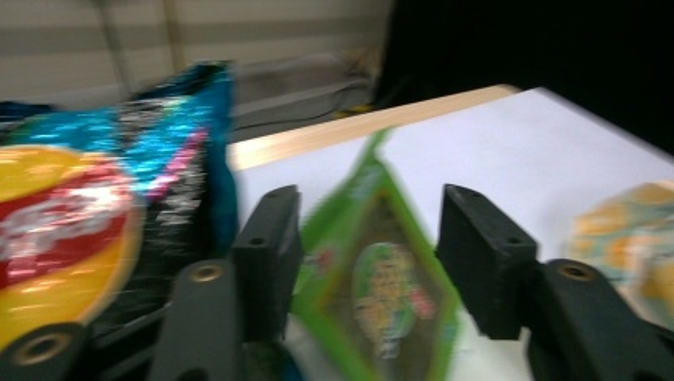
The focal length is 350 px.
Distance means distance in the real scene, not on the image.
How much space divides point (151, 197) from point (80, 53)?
4.155ft

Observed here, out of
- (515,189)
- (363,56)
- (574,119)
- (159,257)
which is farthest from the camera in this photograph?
(363,56)

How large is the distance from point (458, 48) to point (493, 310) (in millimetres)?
1582

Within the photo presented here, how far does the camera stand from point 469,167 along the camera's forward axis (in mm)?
389

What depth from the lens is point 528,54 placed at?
1.29 metres

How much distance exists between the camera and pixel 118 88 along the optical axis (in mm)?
1174

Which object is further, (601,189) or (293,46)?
(293,46)

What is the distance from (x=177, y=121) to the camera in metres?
0.12

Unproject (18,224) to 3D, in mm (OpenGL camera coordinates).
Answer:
(-82, -9, -88)

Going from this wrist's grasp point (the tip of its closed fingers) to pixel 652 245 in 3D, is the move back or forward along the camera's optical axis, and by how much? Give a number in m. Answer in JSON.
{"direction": "forward", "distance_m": 0.138}

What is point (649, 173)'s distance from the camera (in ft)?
1.46

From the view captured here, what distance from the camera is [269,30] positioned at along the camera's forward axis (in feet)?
4.70

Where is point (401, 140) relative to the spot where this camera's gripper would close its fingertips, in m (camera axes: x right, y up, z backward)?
(0.065, 0.067, -0.292)

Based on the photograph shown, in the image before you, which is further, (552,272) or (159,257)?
(159,257)

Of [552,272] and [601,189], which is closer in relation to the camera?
[552,272]

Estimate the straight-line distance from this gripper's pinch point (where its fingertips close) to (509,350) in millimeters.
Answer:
186

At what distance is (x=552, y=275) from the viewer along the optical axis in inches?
2.56

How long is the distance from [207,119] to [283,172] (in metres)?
0.21

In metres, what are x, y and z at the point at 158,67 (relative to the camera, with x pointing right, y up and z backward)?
(-0.645, 0.444, -1.231)

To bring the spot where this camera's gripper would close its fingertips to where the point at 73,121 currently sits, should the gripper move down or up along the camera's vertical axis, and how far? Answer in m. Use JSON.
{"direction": "up", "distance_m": 0.029}

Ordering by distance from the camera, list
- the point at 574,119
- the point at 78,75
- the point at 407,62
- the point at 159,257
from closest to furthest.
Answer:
the point at 159,257, the point at 574,119, the point at 78,75, the point at 407,62

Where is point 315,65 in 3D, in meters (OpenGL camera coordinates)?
(-0.132, 0.748, -2.058)

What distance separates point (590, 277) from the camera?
0.07m

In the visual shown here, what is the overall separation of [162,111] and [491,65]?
154.4 cm

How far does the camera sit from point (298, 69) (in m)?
2.00

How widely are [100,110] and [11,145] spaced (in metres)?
0.03

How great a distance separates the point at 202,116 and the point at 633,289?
29.2cm
